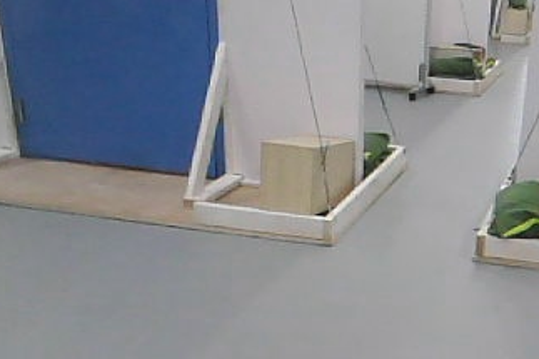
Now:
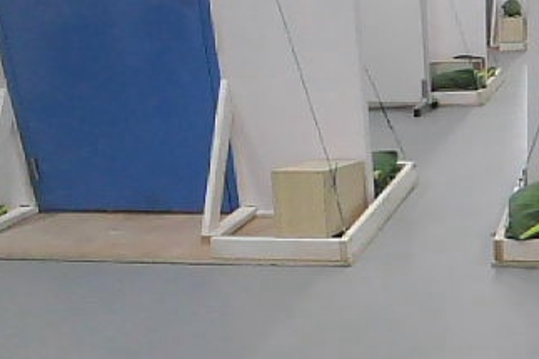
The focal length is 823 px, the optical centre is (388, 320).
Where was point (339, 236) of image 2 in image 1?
[323, 214]
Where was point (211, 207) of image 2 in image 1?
[196, 171]
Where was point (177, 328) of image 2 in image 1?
[153, 291]
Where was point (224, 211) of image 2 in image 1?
[210, 176]
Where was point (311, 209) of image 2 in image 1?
[298, 185]
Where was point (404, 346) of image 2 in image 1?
[379, 331]
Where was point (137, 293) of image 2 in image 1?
[115, 251]
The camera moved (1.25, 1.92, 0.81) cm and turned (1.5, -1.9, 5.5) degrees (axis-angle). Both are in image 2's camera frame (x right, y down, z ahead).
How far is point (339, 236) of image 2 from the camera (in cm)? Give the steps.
Same point in image 1: (323, 214)
Lens distortion: small
Without the rotation = (323, 214) rotated by (-1.5, 1.9, -5.5) degrees = (342, 241)
Shift in y = 241 - 236 = 5 px, too small to triangulate
Estimated depth ~ 310.6 cm
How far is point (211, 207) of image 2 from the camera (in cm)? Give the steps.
Same point in image 1: (196, 171)
Lens distortion: small
Without the rotation = (196, 171) rotated by (-1.5, 1.9, -5.5) degrees = (213, 212)
Shift in y = 212 - 207 = 5 px, too small to triangulate
Estimated depth ~ 331.3 cm
